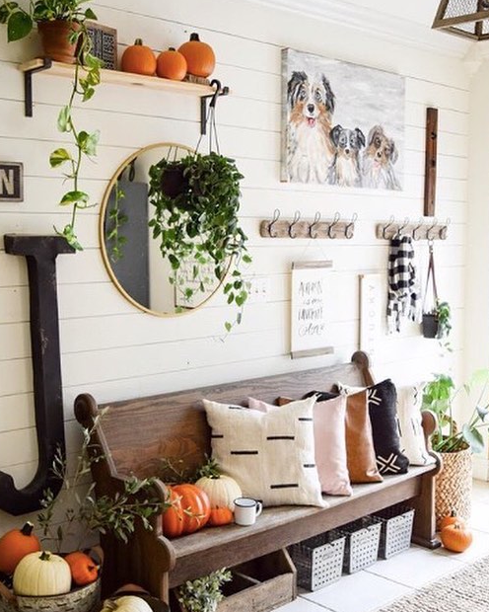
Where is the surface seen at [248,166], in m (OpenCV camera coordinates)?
(0.02, -0.60, 3.64)

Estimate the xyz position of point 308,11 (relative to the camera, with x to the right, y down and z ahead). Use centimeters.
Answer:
(28, -131, 380)

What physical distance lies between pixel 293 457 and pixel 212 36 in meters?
1.73

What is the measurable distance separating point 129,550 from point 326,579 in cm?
95

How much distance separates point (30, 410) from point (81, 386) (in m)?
0.21

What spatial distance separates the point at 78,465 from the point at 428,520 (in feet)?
5.60

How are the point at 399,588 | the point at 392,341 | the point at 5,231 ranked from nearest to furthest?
the point at 5,231 → the point at 399,588 → the point at 392,341

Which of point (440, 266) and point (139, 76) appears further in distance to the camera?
point (440, 266)

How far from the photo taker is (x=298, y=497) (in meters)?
3.24

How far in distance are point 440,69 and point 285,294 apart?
167cm

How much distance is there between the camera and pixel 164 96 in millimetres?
3315

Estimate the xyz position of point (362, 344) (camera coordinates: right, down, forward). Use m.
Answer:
(0.59, 0.19, 4.23)

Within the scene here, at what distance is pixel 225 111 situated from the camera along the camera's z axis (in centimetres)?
353

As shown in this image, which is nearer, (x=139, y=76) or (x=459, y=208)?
(x=139, y=76)

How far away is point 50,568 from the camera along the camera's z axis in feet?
8.45

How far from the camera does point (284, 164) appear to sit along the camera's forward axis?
376 cm

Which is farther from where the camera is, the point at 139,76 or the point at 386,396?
the point at 386,396

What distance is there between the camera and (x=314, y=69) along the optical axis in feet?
12.6

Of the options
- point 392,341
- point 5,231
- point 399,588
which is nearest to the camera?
point 5,231

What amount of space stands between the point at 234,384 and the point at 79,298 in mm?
789

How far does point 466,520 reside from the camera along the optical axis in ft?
13.3

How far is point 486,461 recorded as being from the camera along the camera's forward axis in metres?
4.89

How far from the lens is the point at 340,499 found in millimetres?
3360
